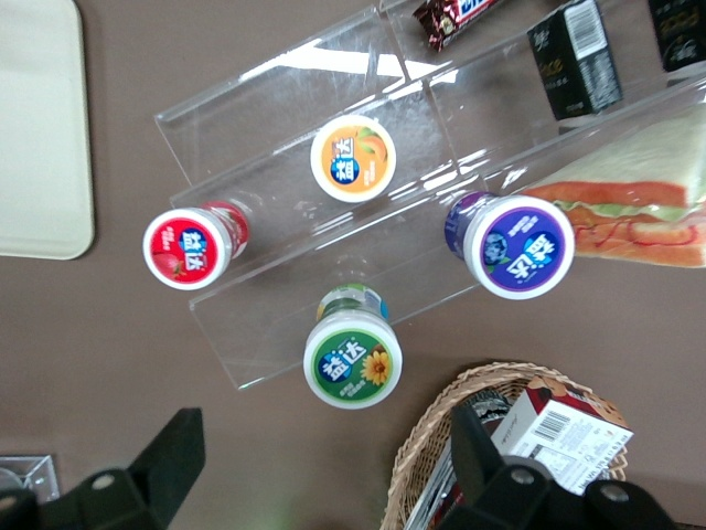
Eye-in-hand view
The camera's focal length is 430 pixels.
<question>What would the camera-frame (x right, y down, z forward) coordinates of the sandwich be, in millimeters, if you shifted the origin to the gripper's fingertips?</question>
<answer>(150, -88, 62)</answer>
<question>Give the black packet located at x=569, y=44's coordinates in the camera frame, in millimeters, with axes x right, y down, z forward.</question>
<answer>(143, -150, 285)</answer>
